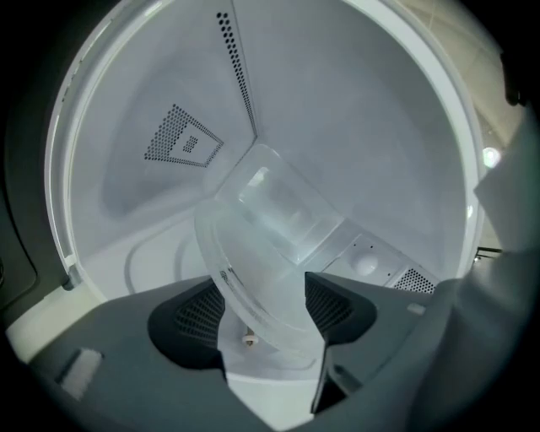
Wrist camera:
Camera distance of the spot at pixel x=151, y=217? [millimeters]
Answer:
Measured from the camera, the spot at pixel x=151, y=217 is 105mm away.
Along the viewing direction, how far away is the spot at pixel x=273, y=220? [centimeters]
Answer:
The z-distance from the camera to the spot at pixel x=273, y=220 is 29.7cm.
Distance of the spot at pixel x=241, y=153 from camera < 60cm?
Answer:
yes
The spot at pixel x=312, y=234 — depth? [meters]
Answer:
Along the camera's viewing axis, the spot at pixel x=312, y=234 is 0.293m out.
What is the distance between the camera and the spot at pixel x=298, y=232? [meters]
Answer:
The spot at pixel x=298, y=232 has a depth from the camera of 0.298m.
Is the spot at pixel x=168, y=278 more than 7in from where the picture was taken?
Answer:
no
